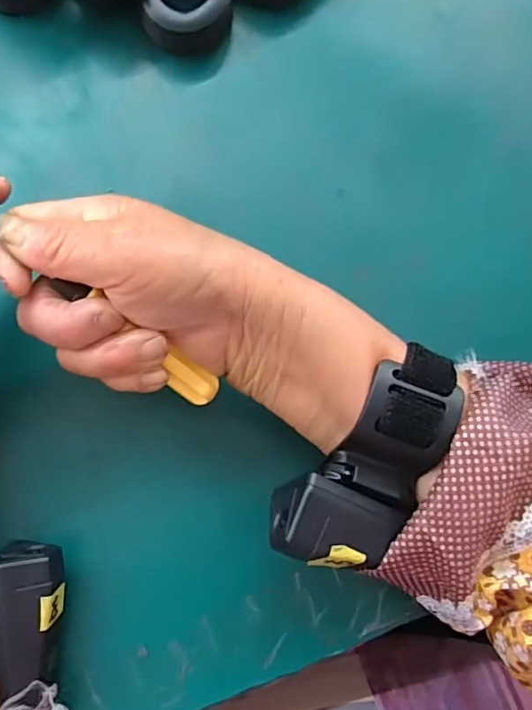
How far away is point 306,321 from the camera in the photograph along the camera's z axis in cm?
21.9

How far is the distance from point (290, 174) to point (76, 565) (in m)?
0.231

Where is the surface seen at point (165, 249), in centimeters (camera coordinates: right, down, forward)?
(-3.7, -3.7, 19.6)

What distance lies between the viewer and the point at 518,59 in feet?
1.093

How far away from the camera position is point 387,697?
0.305 metres

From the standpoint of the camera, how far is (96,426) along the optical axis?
269mm

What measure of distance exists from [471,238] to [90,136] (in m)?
0.212

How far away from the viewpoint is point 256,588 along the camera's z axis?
26.5 centimetres

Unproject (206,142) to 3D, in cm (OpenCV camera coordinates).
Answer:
(-3.4, -11.2, 30.3)

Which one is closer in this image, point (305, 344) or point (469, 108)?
point (305, 344)

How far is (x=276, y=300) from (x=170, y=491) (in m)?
0.117

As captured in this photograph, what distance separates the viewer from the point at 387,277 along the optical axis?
0.311m

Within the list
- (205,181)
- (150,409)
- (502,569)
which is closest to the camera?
(502,569)

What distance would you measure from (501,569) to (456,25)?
281mm

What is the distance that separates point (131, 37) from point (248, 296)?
18.9 centimetres

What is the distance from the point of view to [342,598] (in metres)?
0.270

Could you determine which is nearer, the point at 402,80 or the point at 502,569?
the point at 502,569

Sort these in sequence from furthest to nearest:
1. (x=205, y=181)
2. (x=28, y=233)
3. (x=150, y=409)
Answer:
(x=205, y=181) > (x=150, y=409) > (x=28, y=233)

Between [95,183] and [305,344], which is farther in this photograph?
[95,183]

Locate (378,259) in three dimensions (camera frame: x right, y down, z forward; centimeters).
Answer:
(5.7, -4.9, 30.8)

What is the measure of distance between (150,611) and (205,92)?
0.274 meters

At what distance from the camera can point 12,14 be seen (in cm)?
30.3

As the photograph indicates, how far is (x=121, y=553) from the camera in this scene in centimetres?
26.0
